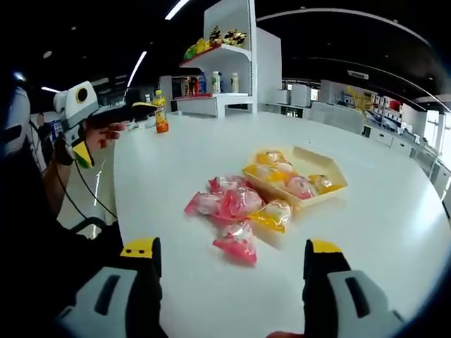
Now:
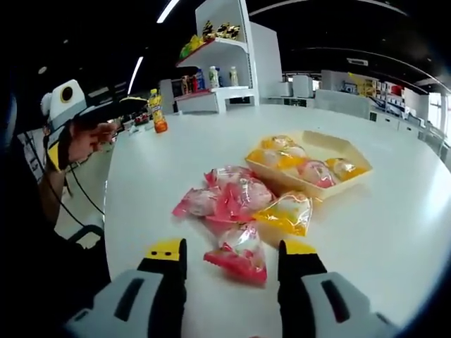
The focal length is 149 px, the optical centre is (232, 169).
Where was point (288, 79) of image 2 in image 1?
[287, 86]
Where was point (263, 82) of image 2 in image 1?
[262, 88]
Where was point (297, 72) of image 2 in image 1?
[297, 79]
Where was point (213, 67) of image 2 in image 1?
[216, 73]
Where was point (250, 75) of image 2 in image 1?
[251, 83]
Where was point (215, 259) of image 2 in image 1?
[221, 244]
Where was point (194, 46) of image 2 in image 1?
[200, 49]
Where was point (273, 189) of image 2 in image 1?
[264, 197]
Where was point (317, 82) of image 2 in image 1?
[316, 91]
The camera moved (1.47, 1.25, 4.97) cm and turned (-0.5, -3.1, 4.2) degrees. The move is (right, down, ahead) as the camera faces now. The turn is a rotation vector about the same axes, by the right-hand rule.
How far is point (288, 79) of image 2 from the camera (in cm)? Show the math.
Same point in image 1: (287, 86)
Lens distortion: too large to triangulate
Estimated depth ≈ 481.4 cm
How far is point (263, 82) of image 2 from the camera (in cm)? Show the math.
Same point in image 1: (262, 88)
Lens distortion: too large to triangulate
Estimated depth ≈ 244.8 cm
